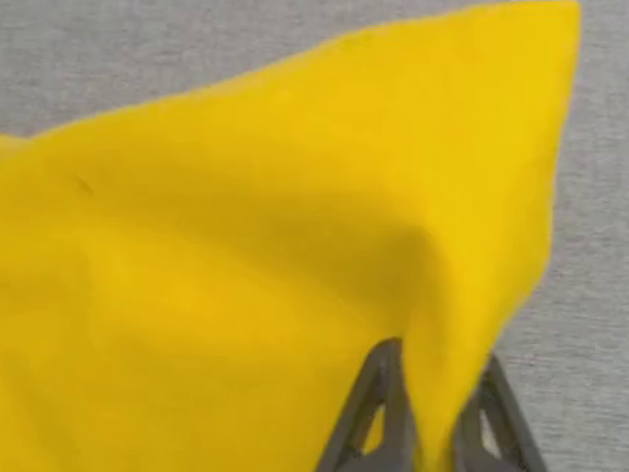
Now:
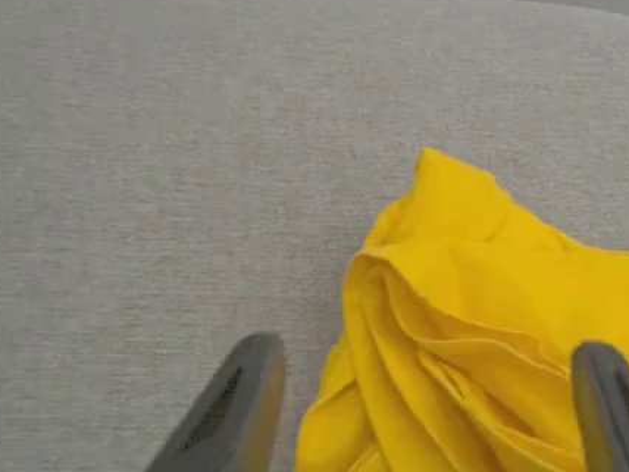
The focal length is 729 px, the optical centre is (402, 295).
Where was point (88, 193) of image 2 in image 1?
out of view
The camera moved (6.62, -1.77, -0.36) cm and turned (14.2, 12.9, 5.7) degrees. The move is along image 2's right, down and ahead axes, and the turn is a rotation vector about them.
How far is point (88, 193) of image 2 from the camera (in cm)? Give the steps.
Match in image 1: out of view, so can't triangulate
Depth ≈ 25.0 cm
